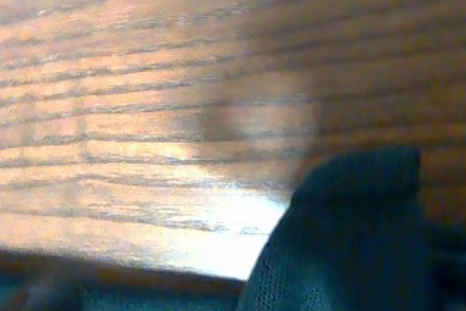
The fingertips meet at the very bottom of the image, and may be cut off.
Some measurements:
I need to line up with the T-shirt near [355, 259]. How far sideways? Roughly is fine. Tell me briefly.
Roughly 0.02 meters to the right for the T-shirt near [355, 259].

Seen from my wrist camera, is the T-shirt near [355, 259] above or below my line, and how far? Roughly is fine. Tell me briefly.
The T-shirt near [355, 259] is 0.01 meters up.

